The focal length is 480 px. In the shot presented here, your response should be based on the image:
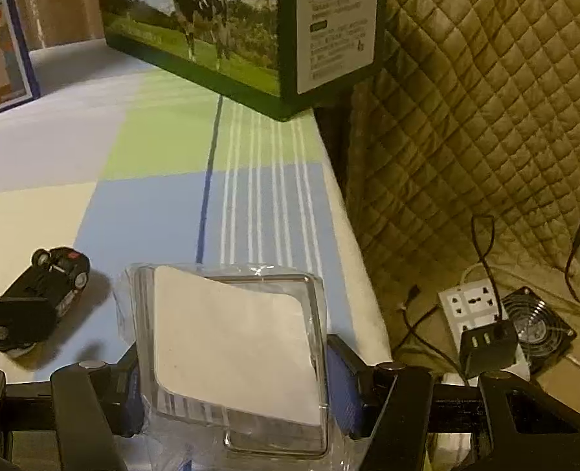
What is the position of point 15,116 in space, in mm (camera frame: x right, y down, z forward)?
(-238, -105, 366)

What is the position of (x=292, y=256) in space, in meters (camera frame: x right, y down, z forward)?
(0.002, 0.011, 0.250)

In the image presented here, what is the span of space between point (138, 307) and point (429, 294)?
22.27 inches

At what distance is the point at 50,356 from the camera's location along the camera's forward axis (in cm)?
20.1

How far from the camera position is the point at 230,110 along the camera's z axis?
356 mm

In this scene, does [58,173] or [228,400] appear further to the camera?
[58,173]

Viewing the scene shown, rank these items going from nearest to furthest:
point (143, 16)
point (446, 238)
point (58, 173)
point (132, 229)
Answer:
point (132, 229) → point (58, 173) → point (143, 16) → point (446, 238)

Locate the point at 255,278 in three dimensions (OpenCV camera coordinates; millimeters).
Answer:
(-10, 13, 145)

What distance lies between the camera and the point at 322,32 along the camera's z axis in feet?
1.060

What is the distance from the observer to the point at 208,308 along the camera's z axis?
5.28 inches

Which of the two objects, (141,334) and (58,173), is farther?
(58,173)

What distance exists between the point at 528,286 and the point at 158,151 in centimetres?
53.0

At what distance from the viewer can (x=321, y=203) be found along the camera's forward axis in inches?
10.96

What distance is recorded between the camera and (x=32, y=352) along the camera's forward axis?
7.94 inches

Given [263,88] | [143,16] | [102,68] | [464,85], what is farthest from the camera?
[464,85]

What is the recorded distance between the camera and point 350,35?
347 mm

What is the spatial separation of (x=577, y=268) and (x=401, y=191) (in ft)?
1.115

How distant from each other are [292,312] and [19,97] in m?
0.371

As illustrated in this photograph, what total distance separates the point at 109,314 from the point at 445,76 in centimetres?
42.0

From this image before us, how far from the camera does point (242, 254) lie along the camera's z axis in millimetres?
250

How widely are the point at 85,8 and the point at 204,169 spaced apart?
1.197 m

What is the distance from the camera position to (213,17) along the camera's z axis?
1.077 feet

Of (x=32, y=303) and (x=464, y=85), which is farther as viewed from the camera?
(x=464, y=85)
